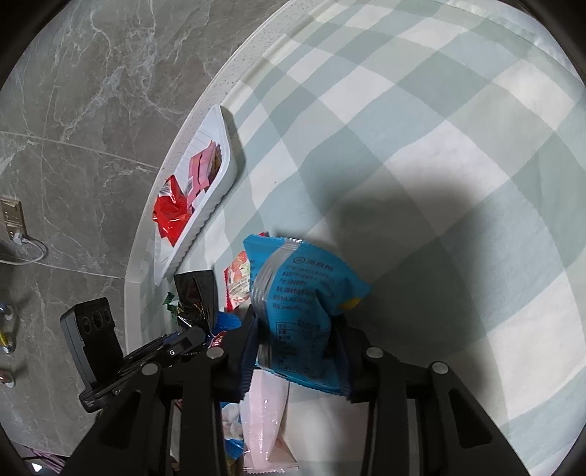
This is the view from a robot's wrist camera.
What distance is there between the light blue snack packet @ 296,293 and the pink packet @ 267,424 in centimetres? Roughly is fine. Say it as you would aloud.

eleven centimetres

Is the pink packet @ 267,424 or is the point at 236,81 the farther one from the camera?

the point at 236,81

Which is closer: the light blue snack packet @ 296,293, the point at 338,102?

the light blue snack packet @ 296,293

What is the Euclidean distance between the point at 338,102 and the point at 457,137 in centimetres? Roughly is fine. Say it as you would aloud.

ten centimetres

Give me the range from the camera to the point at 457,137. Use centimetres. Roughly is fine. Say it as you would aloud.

nine centimetres

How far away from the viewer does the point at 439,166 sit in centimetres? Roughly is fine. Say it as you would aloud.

ten centimetres

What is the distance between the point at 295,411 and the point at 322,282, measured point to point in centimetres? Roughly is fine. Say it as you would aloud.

eleven centimetres

